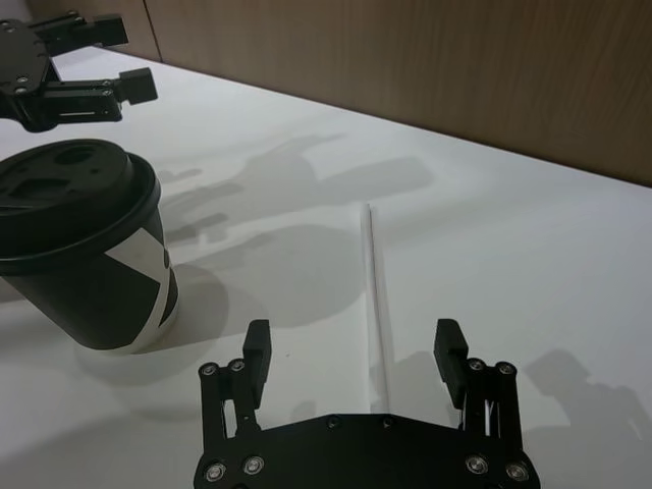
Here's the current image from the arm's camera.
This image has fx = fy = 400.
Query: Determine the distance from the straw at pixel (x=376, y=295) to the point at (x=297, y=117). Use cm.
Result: 27.1 cm
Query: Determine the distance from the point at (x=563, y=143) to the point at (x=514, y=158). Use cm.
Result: 4.2 cm
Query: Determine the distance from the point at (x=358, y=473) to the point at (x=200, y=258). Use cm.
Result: 22.3 cm
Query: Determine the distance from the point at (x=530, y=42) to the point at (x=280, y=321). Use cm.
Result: 29.9 cm
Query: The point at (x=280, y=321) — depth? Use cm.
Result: 25.0 cm
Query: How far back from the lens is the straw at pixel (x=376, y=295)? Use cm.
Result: 26.3 cm
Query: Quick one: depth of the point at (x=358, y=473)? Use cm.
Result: 9.9 cm
